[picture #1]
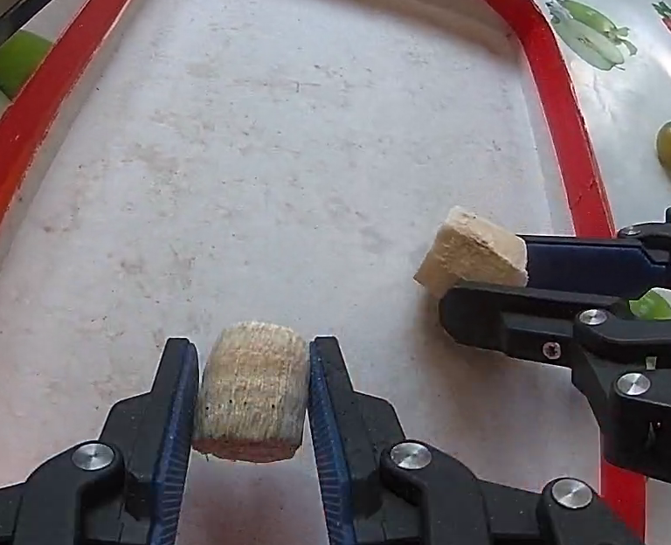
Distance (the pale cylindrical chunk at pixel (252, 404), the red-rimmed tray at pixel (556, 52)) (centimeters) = 23
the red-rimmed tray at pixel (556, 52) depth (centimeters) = 24
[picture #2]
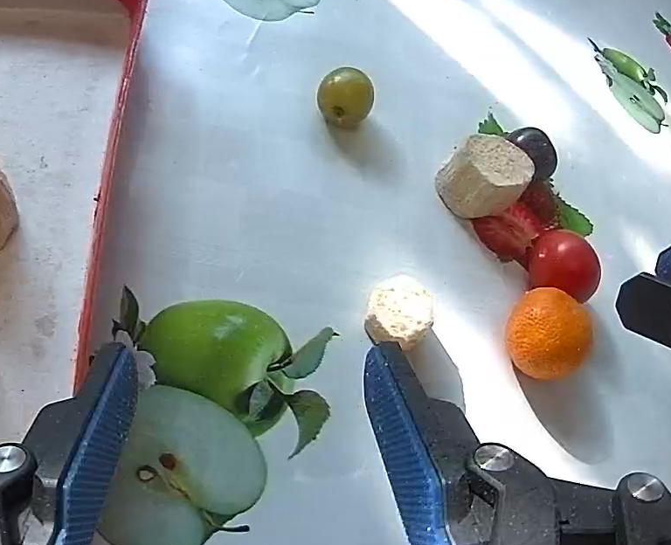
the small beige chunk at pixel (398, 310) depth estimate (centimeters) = 18
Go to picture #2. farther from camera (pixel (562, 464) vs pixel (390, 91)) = pixel (390, 91)
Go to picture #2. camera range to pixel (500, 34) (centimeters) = 32
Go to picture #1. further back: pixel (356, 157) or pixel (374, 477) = pixel (356, 157)
